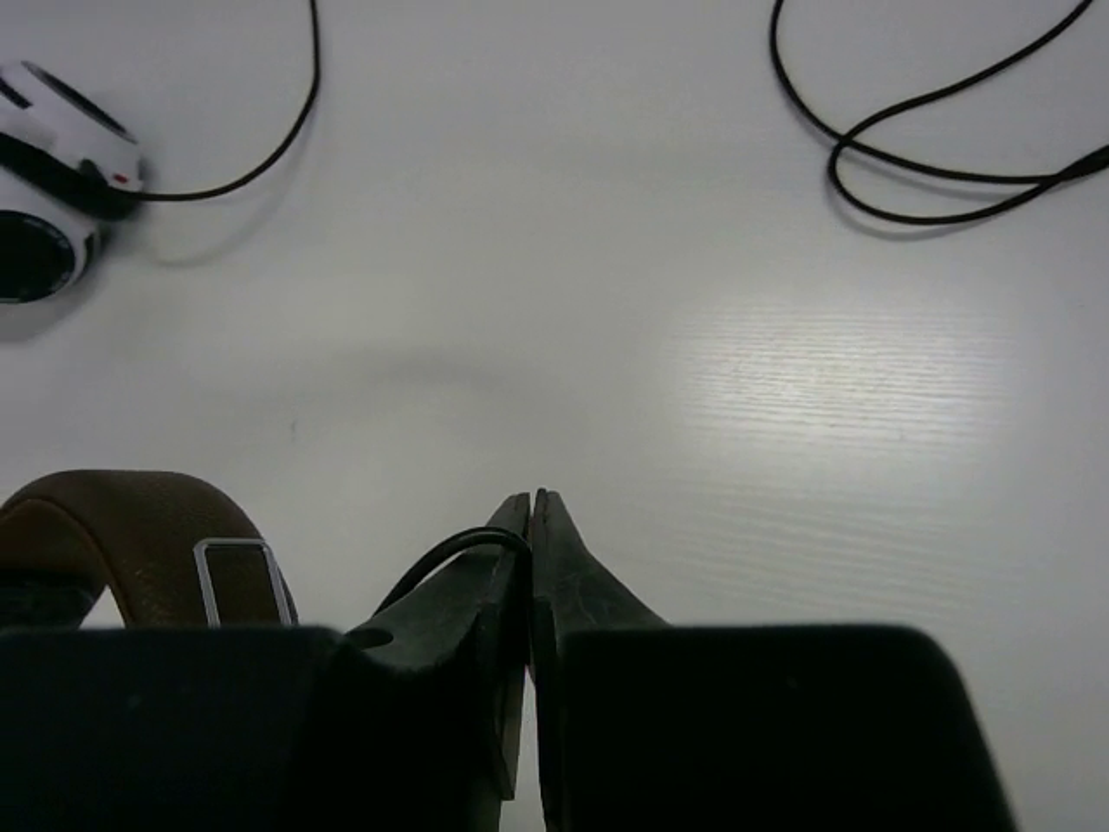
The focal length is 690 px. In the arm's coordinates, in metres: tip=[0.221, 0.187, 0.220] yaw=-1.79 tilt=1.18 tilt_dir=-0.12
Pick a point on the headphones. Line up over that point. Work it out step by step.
Headphones: at (71, 163)
Where the gripper would land: (645, 574)
Offset right in the image: about -0.304 m
Offset up in the image: about 0.229 m
Image right, in the arm's axes = (cos(yaw), sin(yaw)) = (cos(-1.79), sin(-1.79)) = (-0.217, -0.976)
Image up, in the arm's axes = (-sin(yaw), cos(yaw)) = (0.976, -0.217)
Move = offset right * image right + offset up * image up = -0.304 * (-0.217, -0.976) + 0.229 * (0.976, -0.217) = (0.289, 0.247) m
Target = tip + move = (0.221, 0.187) + (0.289, 0.247) = (0.510, 0.434) m
Distance to move = sqrt(0.289^2 + 0.247^2) = 0.380 m
Lined up before moving (within 0.02 m)? 0.380 >= 0.02, so no
